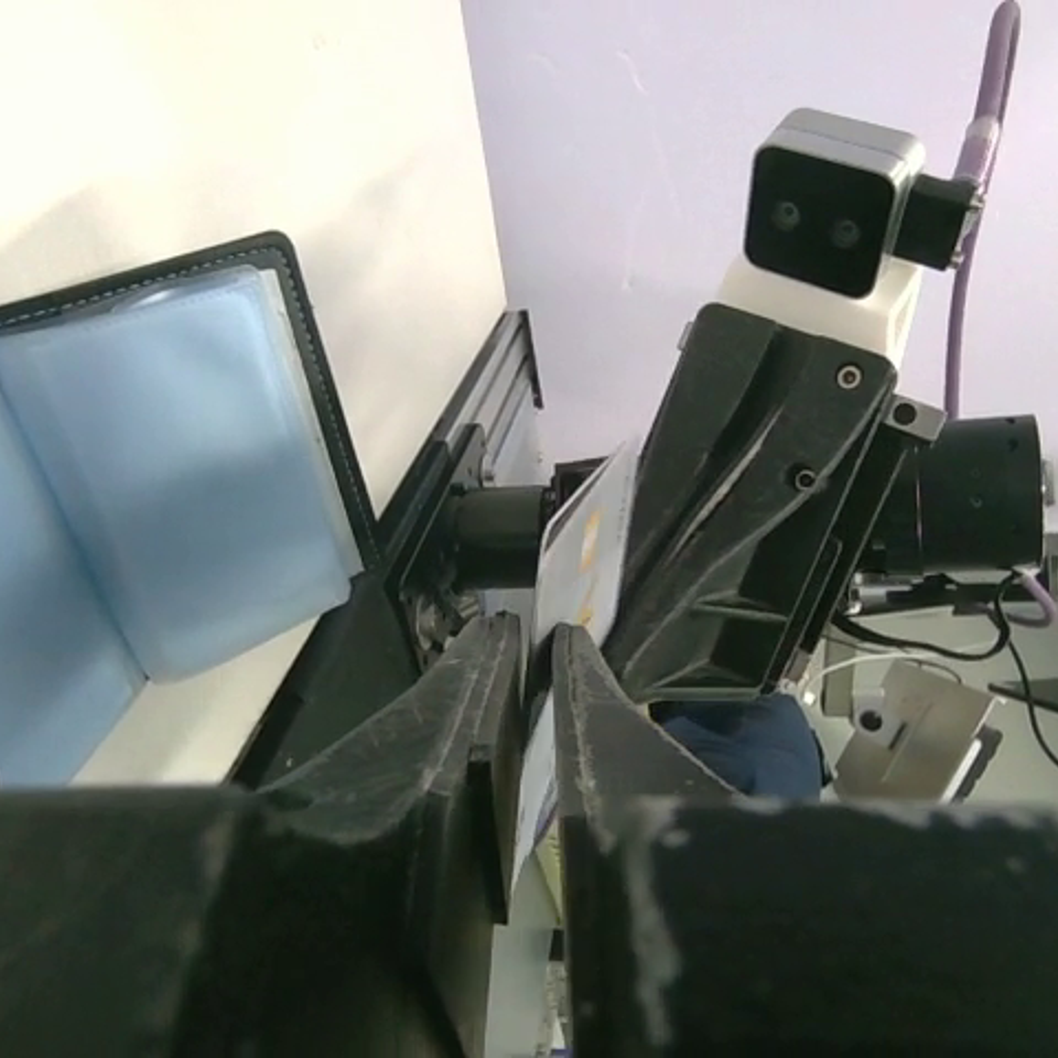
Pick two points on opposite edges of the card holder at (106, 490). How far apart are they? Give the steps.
Actual size ≈ 10.0 cm
Edges: (13, 306), (131, 699)
Size in pixels = √((131 - 13)² + (699 - 306)²) = 410 px
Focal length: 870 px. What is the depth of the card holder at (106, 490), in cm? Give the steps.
Depth = focal length × actual size / size in pixels = 870 × 10.0 / 410 = 21.2 cm
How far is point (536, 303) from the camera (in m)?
0.76
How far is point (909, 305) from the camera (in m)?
0.26
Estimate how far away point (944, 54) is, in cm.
62.1
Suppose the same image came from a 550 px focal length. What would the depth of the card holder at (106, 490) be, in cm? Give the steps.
Depth = focal length × actual size / size in pixels = 550 × 10.0 / 410 = 13.4 cm
